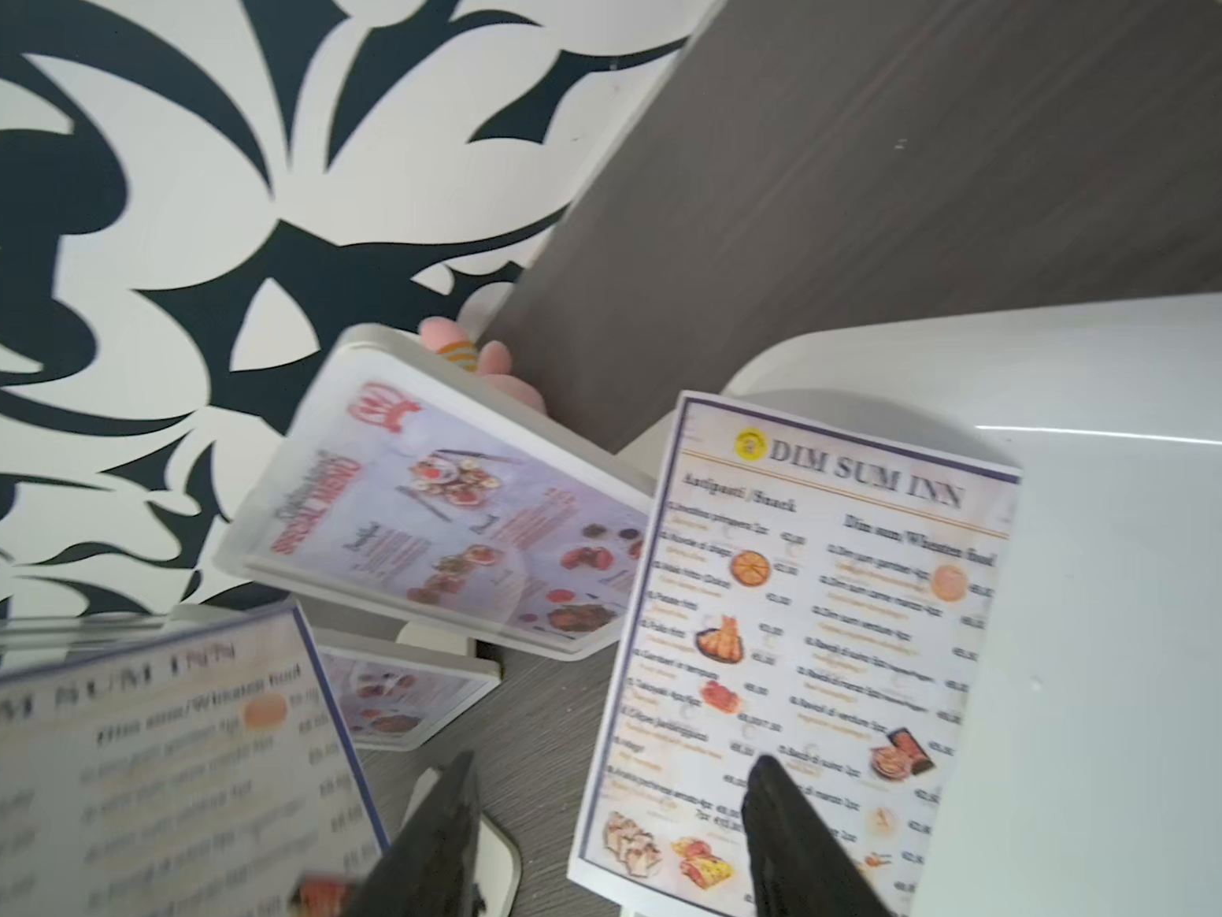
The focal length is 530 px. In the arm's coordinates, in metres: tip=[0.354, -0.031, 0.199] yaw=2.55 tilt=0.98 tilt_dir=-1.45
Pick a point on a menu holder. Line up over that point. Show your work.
Menu holder: at (430, 503)
Where the gripper would land: (924, 682)
Error right in the picture ≈ -0.138 m
Error up in the picture ≈ 0.065 m
Picture right, in the arm's axes = (cos(yaw), sin(yaw)) = (cos(2.55), sin(2.55)) = (-0.830, 0.558)
Picture up, in the arm's axes = (-sin(yaw), cos(yaw)) = (-0.558, -0.830)
Move = error right × picture right + error up × picture up = -0.138 × (-0.830, 0.558) + 0.065 × (-0.558, -0.830) = (0.078, -0.131) m
New position = tip + move = (0.354, -0.031) + (0.078, -0.131) = (0.432, -0.162) m
Distance to move = √(0.078² + (-0.131)²) = 0.152 m
Lined up already (within 0.02 m)? 0.152 ≥ 0.02, so no
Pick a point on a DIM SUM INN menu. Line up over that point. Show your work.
DIM SUM INN menu: at (802, 638)
Where the gripper would land: (924, 682)
Error right in the picture ≈ -0.036 m
Error up in the picture ≈ 0.016 m
Picture right, in the arm's axes = (cos(yaw), sin(yaw)) = (cos(2.55), sin(2.55)) = (-0.830, 0.558)
Picture up, in the arm's axes = (-sin(yaw), cos(yaw)) = (-0.558, -0.830)
Move = error right × picture right + error up × picture up = -0.036 × (-0.830, 0.558) + 0.016 × (-0.558, -0.830) = (0.021, -0.033) m
New position = tip + move = (0.354, -0.031) + (0.021, -0.033) = (0.375, -0.064) m
Distance to move = √(0.021² + (-0.033)²) = 0.039 m
Lined up already (within 0.02 m)? 0.039 ≥ 0.02, so no
